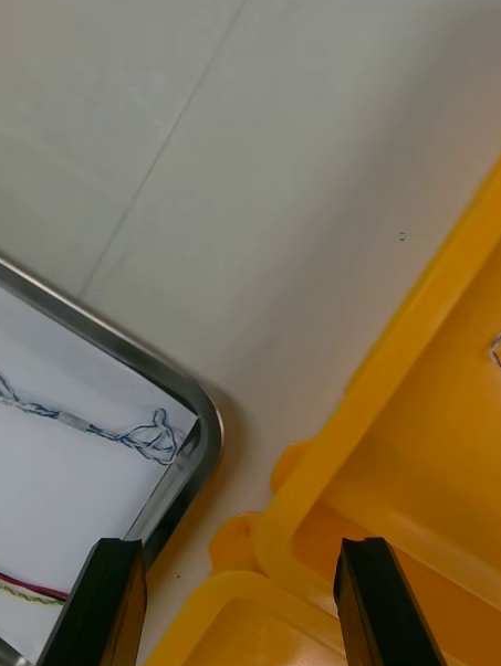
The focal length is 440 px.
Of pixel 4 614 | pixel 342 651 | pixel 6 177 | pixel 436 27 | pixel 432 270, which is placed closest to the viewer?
pixel 432 270

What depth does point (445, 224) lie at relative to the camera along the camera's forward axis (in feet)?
0.79

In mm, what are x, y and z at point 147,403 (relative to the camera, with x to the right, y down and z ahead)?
(-61, 42, 259)

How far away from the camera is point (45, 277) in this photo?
0.26 m

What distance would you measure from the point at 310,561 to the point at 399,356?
0.11 meters

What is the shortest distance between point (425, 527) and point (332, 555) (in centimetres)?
7.4

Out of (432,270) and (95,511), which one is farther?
(95,511)

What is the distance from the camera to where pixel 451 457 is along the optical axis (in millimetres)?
253

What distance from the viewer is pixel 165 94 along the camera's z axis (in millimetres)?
241

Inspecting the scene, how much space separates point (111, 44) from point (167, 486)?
0.830 ft

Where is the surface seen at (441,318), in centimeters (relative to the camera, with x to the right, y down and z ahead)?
(7.9, -0.6, 18.1)

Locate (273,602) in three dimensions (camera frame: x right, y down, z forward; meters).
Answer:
(0.011, 0.126, 0.201)

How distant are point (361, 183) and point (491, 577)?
245mm

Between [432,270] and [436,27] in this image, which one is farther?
[436,27]

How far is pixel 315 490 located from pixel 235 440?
0.08 m

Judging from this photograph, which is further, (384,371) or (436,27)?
(436,27)

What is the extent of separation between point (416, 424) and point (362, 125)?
0.17 m

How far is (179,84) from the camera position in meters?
0.24

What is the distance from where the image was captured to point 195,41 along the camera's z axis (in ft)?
0.77

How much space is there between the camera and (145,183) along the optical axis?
247 mm

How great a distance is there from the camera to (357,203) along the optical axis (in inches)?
9.50

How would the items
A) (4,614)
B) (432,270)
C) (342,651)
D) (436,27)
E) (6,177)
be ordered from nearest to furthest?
1. (432,270)
2. (342,651)
3. (436,27)
4. (6,177)
5. (4,614)

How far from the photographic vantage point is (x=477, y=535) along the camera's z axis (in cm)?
25.7
